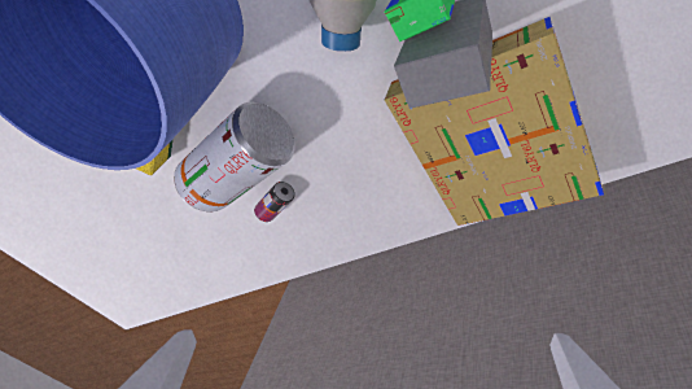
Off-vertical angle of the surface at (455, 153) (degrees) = 90
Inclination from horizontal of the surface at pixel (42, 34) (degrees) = 86
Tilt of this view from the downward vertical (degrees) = 46
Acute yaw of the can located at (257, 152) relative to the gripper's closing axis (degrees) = 43
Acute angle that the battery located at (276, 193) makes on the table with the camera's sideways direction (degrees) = 55
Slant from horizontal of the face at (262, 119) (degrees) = 90
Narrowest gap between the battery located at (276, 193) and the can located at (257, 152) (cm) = 2.2
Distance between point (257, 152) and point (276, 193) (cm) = 9.8
